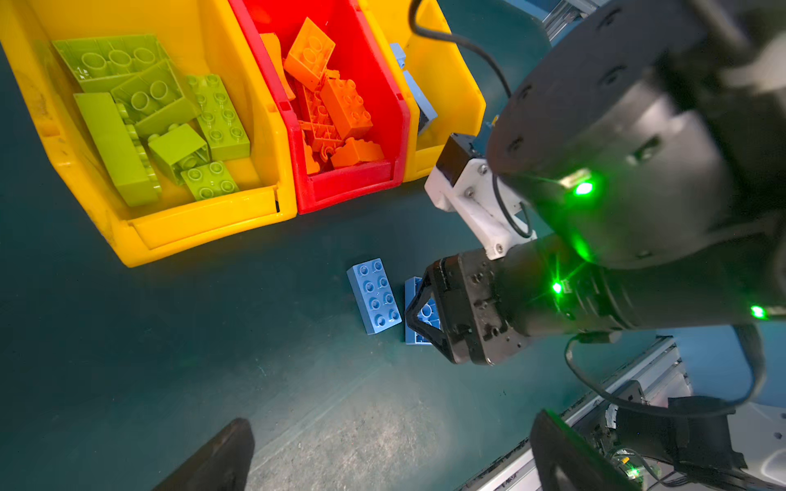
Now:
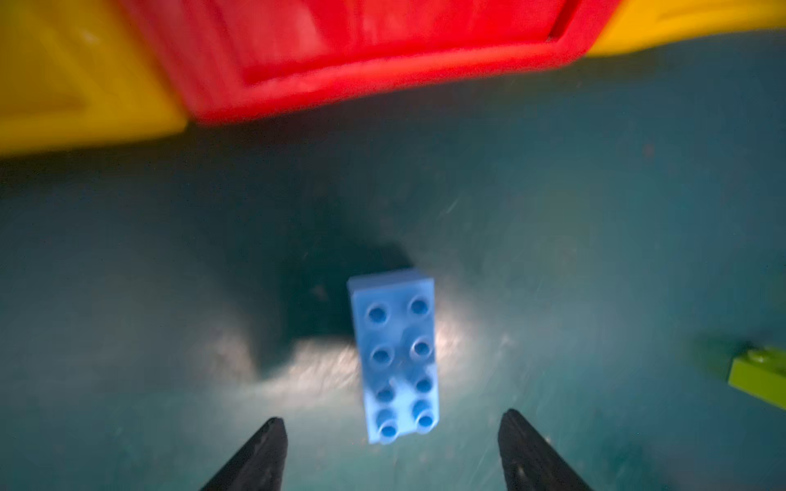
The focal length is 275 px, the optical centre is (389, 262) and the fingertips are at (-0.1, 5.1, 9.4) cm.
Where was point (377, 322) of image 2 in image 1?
[365, 274]
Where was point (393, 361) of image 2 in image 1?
[374, 289]
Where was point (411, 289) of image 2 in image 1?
[373, 261]
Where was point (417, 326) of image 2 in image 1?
[380, 274]
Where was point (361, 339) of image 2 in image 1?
[360, 282]
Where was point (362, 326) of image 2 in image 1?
[360, 277]
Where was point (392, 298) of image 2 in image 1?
[368, 265]
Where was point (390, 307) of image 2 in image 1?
[368, 268]
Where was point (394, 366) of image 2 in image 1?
[375, 291]
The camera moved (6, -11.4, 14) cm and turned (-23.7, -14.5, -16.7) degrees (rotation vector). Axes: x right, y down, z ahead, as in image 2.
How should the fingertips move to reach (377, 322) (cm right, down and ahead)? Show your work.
In image 1: (365, 274)
Lens distortion: small
Corrected for the turn = (365, 274) rotated by (23.7, 14.5, 16.7) degrees = (451, 158)
Parallax in y = 158 - 322 = -164 px
Pixels from centre = 158 - 262 = -104 px
Depth = (focal length * move down - pixels from centre * move ahead) / parallax = (275 * (-11.4) - (-104) * 14) / (-164) = (-3135 - (-1456)) / (-164) = -1679 / (-164) = 10.2 cm
Right of the camera ~ -0.4 cm
Down from the camera ~ 2.0 cm
Offset = (right, down, depth) - fingertips = (-0.4, 2.0, 10.2) - (-0.1, 5.1, 9.4) = (-0.3, -3.1, 0.8) cm
Between the fingers? no
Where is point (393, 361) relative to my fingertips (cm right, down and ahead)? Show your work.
In image 1: (374, 289)
Lens distortion: small
Corrected for the turn = (374, 289) rotated by (23.7, 14.5, 16.7) degrees = (455, 178)
Parallax in y = 178 - 361 = -183 px
Pixels from centre = 178 - 262 = -84 px
Depth = (focal length * move down - pixels from centre * move ahead) / parallax = (275 * (-11.4) - (-84) * 14) / (-183) = (-3135 - (-1176)) / (-183) = -1959 / (-183) = 10.7 cm
Right of the camera ~ 0.2 cm
Down from the camera ~ 3.6 cm
Offset = (right, down, depth) - fingertips = (0.2, 3.6, 10.7) - (-0.1, 5.1, 9.4) = (0.3, -1.5, 1.3) cm
Between the fingers? no
